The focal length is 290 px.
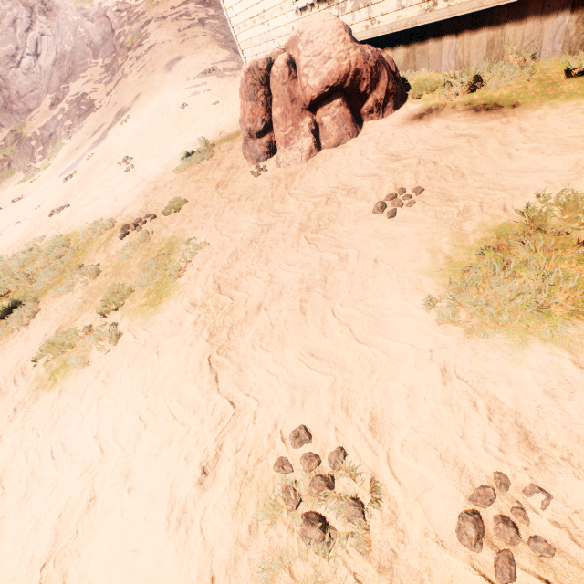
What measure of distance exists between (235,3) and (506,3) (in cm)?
765

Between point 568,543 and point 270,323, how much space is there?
2498mm

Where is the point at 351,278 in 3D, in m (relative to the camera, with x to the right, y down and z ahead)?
(0.65, -0.14, 3.15)

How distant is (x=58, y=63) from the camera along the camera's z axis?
23453mm

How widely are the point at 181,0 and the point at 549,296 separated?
90.9 feet

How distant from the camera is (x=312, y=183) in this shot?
491 centimetres

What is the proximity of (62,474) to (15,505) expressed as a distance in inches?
19.8

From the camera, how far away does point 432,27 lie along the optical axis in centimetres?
571

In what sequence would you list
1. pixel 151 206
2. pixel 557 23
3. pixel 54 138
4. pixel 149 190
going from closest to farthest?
pixel 557 23
pixel 151 206
pixel 149 190
pixel 54 138

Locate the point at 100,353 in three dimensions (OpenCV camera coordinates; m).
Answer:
(-2.51, 0.81, 3.84)

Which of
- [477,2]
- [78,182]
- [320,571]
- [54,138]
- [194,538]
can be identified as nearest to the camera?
[320,571]

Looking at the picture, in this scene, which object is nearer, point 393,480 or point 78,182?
point 393,480

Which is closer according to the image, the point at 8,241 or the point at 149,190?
the point at 149,190

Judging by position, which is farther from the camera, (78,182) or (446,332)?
(78,182)

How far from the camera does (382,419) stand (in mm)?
2137

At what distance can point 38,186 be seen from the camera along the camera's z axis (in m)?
14.9

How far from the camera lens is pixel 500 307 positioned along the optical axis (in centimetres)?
235

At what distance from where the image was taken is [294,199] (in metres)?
4.73

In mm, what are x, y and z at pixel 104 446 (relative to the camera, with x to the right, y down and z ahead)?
(-1830, 1509, 2850)

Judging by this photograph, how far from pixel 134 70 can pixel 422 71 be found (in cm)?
1946

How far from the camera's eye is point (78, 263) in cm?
630

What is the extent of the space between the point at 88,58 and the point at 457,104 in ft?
94.9

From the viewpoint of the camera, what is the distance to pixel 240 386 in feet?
9.08
